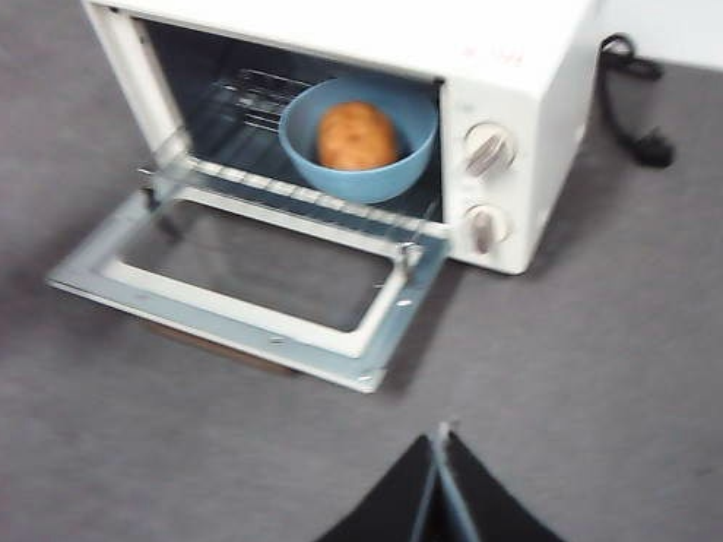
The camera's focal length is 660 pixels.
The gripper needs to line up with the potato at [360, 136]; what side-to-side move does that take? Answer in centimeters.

6.0 cm to the left

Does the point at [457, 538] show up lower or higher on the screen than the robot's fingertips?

lower

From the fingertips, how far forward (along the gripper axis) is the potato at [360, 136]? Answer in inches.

approximately 15.4 in

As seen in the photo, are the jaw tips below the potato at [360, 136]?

yes

